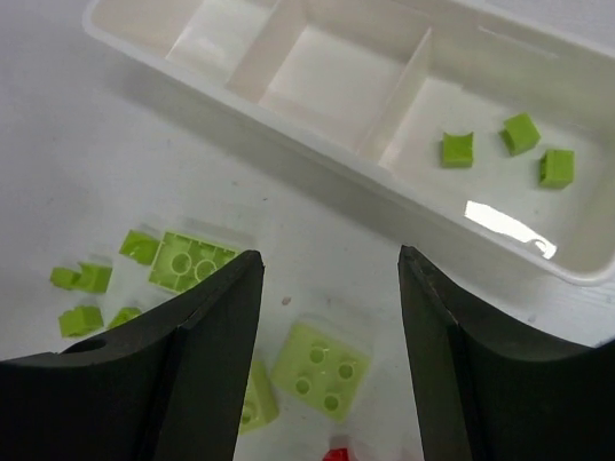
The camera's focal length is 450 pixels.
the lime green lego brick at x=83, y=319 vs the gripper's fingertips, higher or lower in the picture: Lower
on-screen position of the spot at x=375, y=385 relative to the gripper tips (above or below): Below
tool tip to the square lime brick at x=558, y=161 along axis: 0.08 m
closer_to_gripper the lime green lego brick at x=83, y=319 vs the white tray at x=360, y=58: The white tray
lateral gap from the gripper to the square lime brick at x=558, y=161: 0.11 m right
